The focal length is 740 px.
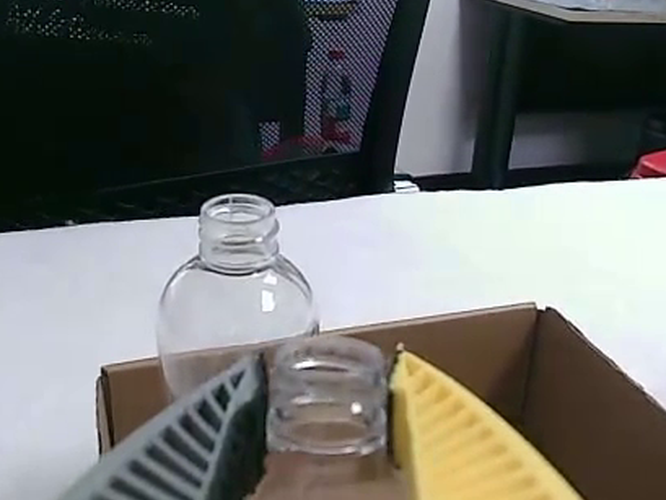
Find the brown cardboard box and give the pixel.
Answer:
[622, 434]

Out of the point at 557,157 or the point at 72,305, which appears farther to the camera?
the point at 557,157

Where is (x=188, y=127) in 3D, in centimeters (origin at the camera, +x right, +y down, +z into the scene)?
(-11.0, -9.2, 55.3)

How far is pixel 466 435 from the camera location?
0.345 ft

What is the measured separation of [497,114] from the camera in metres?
2.538

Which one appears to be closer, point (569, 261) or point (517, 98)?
point (569, 261)

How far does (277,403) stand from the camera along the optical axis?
0.128 m

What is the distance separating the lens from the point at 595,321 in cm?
33.5

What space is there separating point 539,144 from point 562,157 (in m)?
0.122

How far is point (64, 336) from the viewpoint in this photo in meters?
0.311

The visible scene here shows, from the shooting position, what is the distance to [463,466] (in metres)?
0.100

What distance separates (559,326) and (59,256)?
238 millimetres

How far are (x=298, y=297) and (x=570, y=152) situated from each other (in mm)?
2771

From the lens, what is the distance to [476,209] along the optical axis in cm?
41.7

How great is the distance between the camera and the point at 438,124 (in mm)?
2688

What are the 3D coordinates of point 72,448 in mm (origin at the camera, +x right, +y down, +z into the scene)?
(-90, 69, 258)

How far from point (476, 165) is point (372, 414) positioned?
2.632m

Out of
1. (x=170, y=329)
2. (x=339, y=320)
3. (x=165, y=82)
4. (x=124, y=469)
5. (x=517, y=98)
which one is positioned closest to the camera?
(x=124, y=469)
